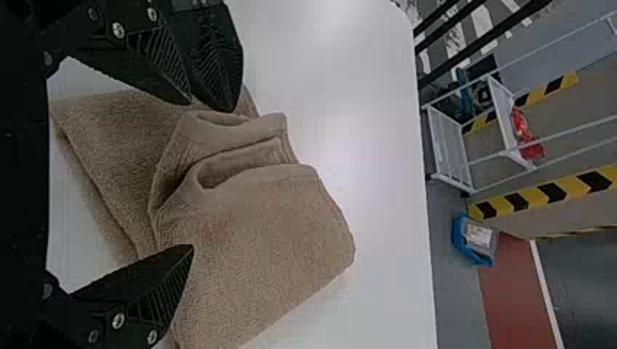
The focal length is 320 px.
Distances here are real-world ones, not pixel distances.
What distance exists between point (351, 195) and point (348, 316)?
14.0cm

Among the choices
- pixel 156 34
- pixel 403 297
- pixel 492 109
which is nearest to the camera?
pixel 156 34

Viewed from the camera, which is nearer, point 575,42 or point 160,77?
point 160,77

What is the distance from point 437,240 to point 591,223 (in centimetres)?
115.6

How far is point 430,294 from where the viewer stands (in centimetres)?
41.3

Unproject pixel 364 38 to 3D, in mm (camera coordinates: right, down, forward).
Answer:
(89, -234, 547)

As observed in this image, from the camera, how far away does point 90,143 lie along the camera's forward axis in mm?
239

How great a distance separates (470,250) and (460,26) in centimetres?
261.5

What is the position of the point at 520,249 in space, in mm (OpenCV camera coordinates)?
(1591, 587, 2408)

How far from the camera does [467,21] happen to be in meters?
3.530

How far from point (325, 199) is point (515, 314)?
7.738 ft

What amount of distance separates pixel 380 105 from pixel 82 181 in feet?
1.324

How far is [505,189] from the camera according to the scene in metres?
1.957

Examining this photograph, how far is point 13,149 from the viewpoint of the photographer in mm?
100

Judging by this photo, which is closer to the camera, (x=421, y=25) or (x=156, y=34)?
(x=156, y=34)

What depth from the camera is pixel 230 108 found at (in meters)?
0.264

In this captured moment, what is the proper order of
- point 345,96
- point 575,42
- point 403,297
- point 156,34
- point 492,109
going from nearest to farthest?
point 156,34
point 403,297
point 345,96
point 575,42
point 492,109

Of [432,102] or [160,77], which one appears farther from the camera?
[432,102]

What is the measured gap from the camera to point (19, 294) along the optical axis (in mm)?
102

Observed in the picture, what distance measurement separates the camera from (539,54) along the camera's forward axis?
2047mm

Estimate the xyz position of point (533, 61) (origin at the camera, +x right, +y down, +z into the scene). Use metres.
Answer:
(1.458, -0.739, 2.073)

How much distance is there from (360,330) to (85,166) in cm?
29.7

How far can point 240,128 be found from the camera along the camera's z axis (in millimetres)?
287
